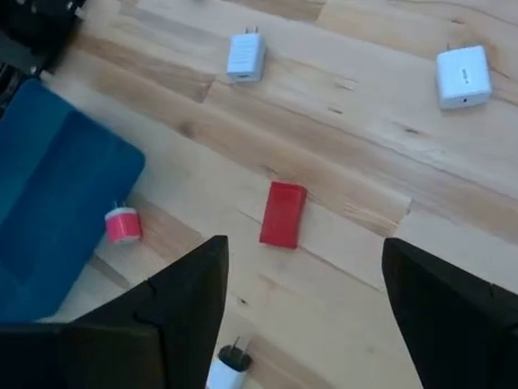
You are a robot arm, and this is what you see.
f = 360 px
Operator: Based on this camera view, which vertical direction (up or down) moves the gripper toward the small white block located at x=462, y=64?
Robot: Up.
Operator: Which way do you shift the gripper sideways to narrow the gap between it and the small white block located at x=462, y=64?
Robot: Right.
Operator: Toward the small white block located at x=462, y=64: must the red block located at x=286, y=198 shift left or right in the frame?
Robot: Right.
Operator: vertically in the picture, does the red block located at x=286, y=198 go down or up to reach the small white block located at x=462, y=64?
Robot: Up.
